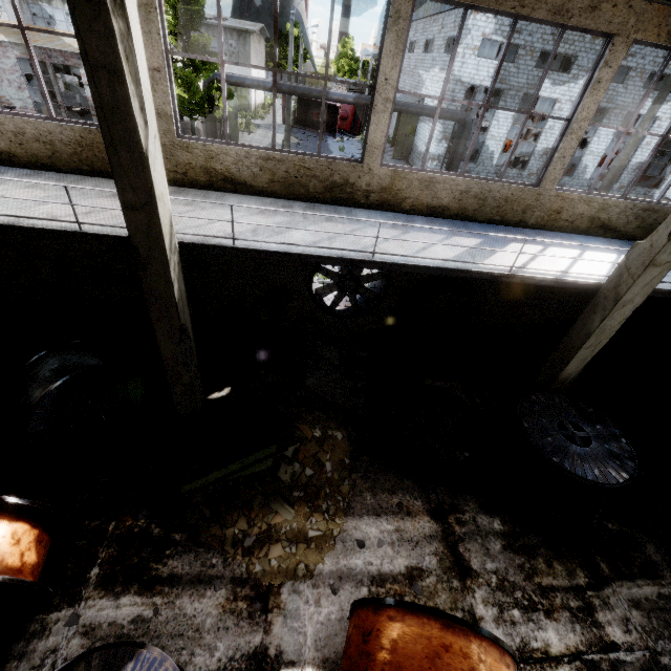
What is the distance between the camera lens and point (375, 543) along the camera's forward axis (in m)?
6.08

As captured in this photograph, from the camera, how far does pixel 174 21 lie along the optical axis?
16891 millimetres

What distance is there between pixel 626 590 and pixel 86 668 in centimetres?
844

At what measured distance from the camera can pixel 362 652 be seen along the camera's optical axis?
3764 millimetres

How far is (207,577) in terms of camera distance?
5.37 meters

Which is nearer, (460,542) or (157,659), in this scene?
(157,659)

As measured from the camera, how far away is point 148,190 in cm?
429

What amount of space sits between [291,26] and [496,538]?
29617mm

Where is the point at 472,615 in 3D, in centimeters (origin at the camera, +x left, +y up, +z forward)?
(-222, -456, 545)

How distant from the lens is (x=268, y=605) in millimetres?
5203

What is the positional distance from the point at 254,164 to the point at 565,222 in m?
7.45

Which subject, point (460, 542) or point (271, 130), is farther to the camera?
point (271, 130)

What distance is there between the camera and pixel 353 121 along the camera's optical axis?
40.8 meters

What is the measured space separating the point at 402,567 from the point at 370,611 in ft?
6.82

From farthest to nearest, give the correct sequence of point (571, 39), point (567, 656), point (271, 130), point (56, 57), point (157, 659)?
point (271, 130) → point (571, 39) → point (56, 57) → point (567, 656) → point (157, 659)

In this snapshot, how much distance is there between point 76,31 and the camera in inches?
130

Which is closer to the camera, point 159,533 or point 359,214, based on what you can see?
point 159,533

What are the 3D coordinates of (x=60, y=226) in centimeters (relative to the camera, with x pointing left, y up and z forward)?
(423, 167, 515)

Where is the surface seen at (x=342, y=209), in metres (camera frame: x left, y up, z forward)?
(-0.15, 2.82, 7.49)

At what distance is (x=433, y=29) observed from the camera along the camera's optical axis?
29391 millimetres

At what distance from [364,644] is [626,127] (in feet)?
33.6

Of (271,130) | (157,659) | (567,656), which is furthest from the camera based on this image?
(271,130)

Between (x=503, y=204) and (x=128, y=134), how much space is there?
747 cm
